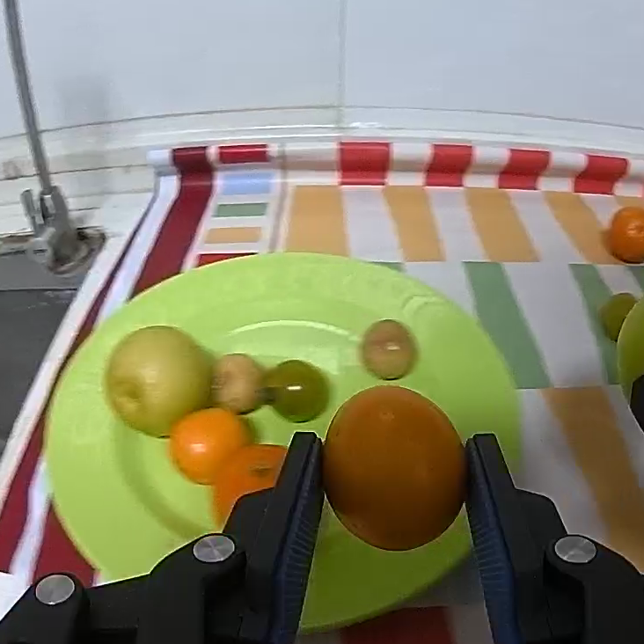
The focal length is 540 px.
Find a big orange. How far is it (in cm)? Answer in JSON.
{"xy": [391, 457], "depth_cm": 10.7}
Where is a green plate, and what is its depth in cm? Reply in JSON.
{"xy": [123, 501], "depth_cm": 19.4}
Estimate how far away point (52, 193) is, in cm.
33.4
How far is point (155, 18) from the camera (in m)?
0.346
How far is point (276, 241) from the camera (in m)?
0.368
